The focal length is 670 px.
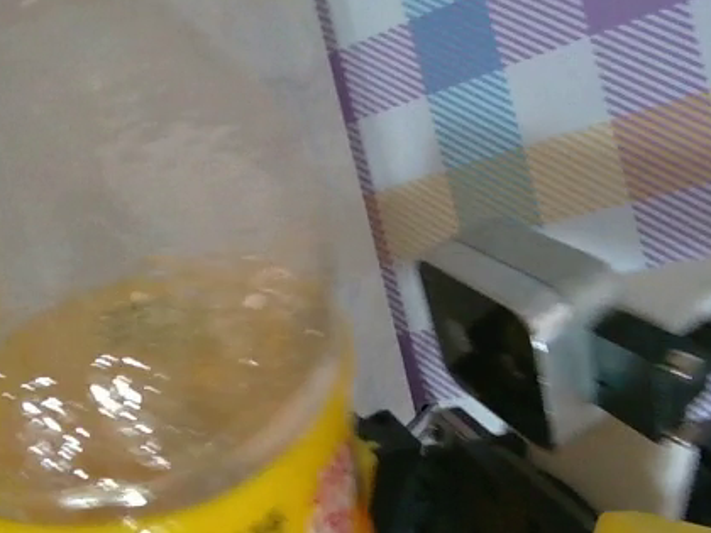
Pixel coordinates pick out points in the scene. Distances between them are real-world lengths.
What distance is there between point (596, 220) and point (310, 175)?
0.318m

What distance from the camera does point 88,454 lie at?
0.079m

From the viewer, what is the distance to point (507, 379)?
153 millimetres

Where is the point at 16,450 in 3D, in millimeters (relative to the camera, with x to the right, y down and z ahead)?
(-43, 23, 79)

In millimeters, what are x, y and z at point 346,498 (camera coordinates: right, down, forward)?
(-2, 37, 104)

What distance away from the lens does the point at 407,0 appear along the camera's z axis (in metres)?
0.783

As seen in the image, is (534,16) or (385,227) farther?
(385,227)

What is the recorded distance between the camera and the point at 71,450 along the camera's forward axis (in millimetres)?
79

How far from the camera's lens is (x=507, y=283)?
143 mm

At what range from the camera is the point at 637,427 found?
0.471 ft

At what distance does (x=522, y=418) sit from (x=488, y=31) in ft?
2.211

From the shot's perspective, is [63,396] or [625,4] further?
[625,4]

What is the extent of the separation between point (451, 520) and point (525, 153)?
615 millimetres

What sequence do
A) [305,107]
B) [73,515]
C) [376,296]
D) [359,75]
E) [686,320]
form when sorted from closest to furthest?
1. [73,515]
2. [686,320]
3. [305,107]
4. [376,296]
5. [359,75]

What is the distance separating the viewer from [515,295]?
0.140 m

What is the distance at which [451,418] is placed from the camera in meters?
0.211

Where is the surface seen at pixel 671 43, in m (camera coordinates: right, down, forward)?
(0.306, -0.218, 0.699)

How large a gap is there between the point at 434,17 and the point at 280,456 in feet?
2.494

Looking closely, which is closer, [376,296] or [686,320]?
[686,320]

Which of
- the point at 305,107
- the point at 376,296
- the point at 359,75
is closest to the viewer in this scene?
the point at 305,107

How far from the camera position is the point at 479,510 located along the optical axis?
0.601 ft

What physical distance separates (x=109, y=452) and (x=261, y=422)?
2.0 centimetres

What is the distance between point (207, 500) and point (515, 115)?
72.6 centimetres
